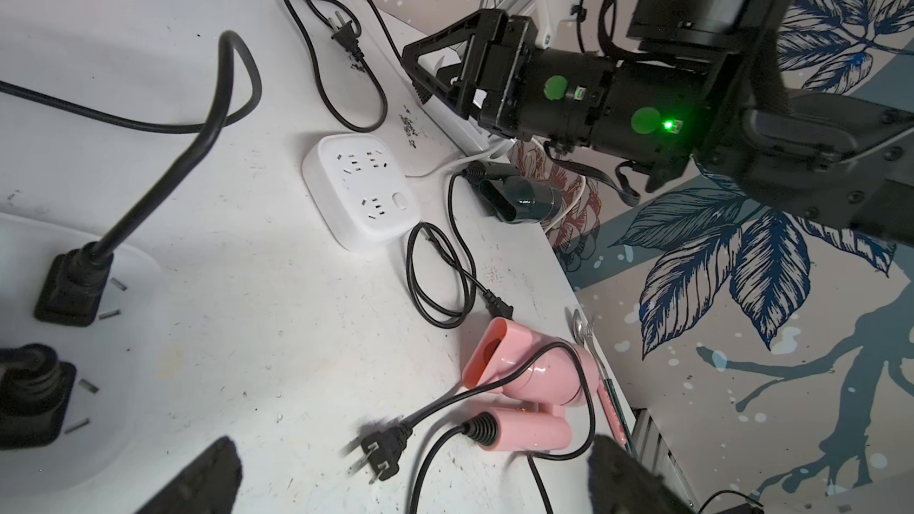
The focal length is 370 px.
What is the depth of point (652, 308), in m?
0.615
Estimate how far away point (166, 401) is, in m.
0.185
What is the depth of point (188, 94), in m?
0.267
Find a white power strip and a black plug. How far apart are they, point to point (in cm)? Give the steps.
White power strip: pixel (357, 184), depth: about 31.0 cm
Black plug: pixel (382, 446), depth: about 23.8 cm
Gap in the image plane: about 17.4 cm
Depth gap = 31.0 - 23.8 = 7.2 cm
Straight-line distance = sqrt(gap in the image plane^2 + depth gap^2) = sqrt(17.4^2 + 7.2^2) = 18.8 cm
